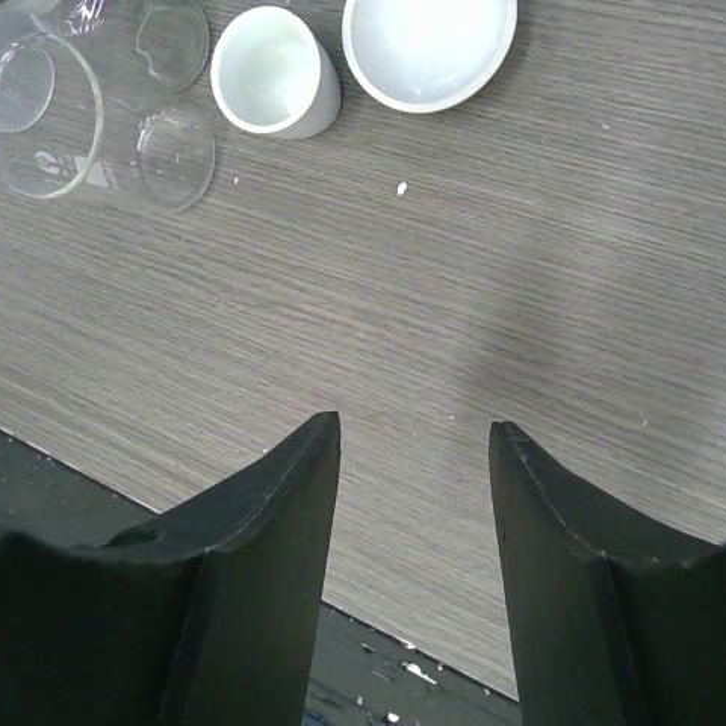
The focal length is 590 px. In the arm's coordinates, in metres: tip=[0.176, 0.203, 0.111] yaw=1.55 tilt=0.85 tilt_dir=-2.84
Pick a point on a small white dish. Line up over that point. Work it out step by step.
Small white dish: pixel (422, 56)
Where the gripper would land: (497, 389)
Gap right in the image ~ -0.028 m
Gap up in the image ~ 0.128 m
Image right, in the arm's axes = (cos(yaw), sin(yaw)) = (cos(1.55), sin(1.55)) = (0.021, 1.000)
Image up, in the arm's axes = (-sin(yaw), cos(yaw)) = (-1.000, 0.021)
Move = gap right * image right + gap up * image up = -0.028 * (0.021, 1.000) + 0.128 * (-1.000, 0.021) = (-0.129, -0.025) m
Target = tip + move = (0.176, 0.203) + (-0.129, -0.025) = (0.047, 0.178) m
Distance to move = sqrt((-0.129)**2 + (-0.025)**2) = 0.131 m
Lined up to begin with (within 0.02 m)? 0.131 >= 0.02, so no
